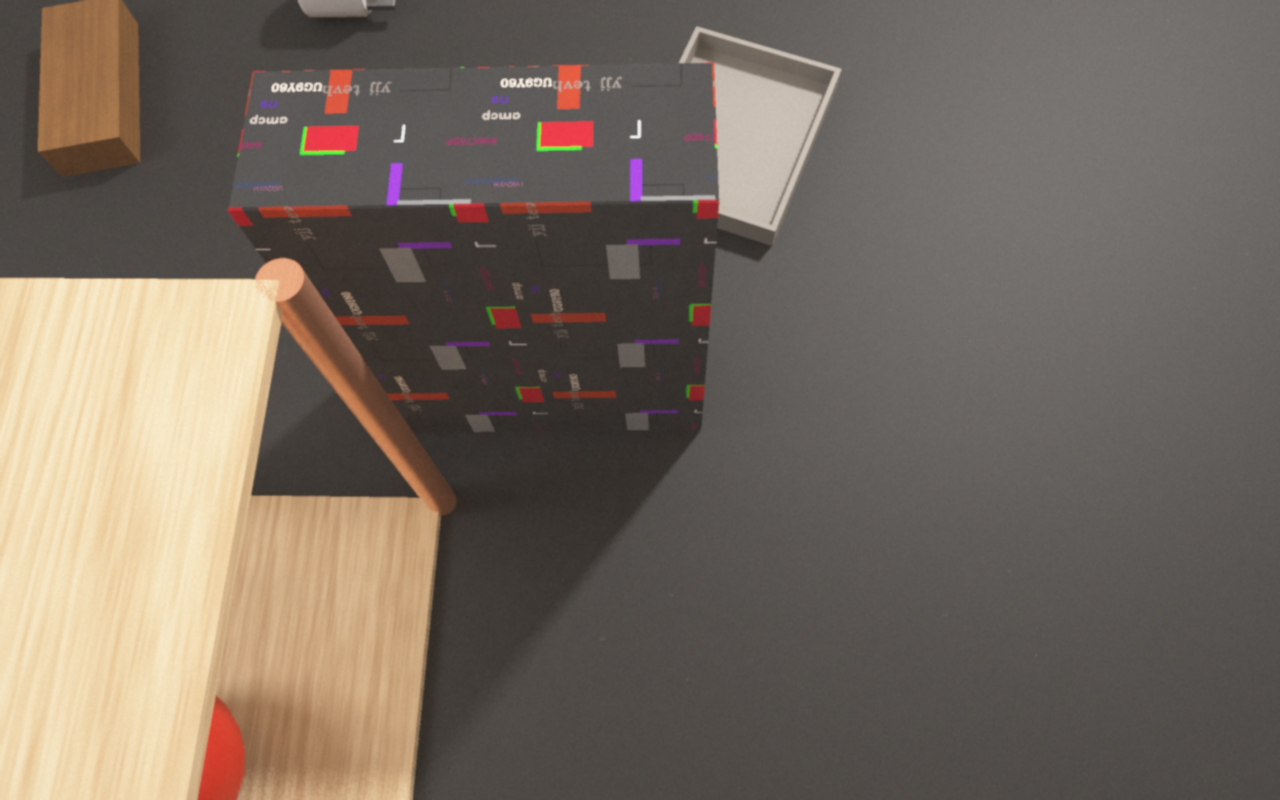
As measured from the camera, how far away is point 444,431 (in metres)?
0.538

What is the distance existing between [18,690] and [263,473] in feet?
0.908

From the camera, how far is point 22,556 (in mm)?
276

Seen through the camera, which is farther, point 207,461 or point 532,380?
point 532,380

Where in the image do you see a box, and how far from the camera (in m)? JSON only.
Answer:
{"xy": [500, 234], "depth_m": 0.355}

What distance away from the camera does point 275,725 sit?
0.479m

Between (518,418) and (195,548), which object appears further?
(518,418)

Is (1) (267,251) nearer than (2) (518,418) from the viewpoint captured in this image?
Yes

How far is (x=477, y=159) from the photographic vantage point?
0.345 metres

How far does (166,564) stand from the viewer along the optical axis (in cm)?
27.4

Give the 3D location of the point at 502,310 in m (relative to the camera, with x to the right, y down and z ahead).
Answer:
(-0.056, -0.036, 0.409)

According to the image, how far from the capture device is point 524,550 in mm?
514

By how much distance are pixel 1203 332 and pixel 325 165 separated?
0.465m

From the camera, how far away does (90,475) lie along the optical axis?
28.5cm

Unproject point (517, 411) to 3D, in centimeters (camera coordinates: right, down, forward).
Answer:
(-6.2, 0.6, 51.2)

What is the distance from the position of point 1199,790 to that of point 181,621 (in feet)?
1.453

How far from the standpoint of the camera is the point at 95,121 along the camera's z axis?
59.4 centimetres
